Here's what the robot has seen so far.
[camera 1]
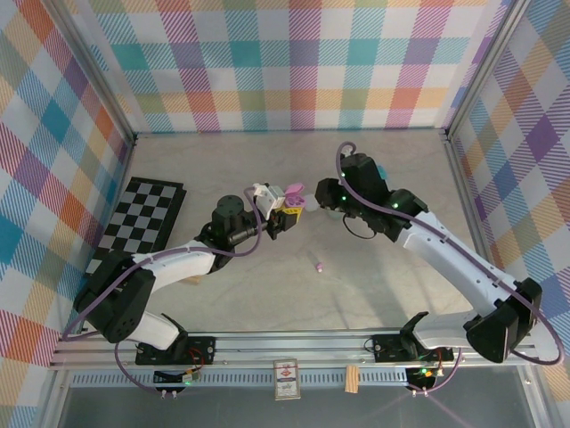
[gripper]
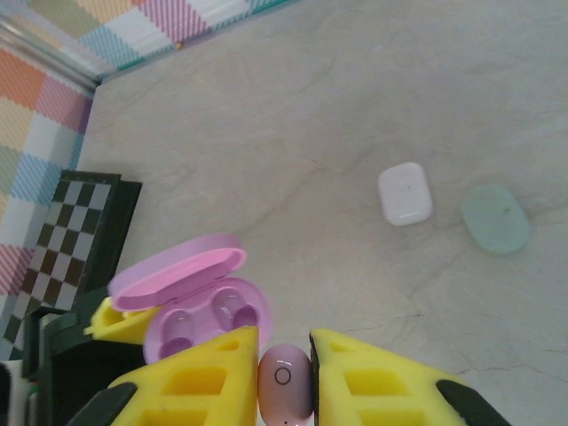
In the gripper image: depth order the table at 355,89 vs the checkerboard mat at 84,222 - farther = The checkerboard mat
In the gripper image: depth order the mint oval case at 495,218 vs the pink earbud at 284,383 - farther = The mint oval case
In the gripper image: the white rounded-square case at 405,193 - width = 1.8in
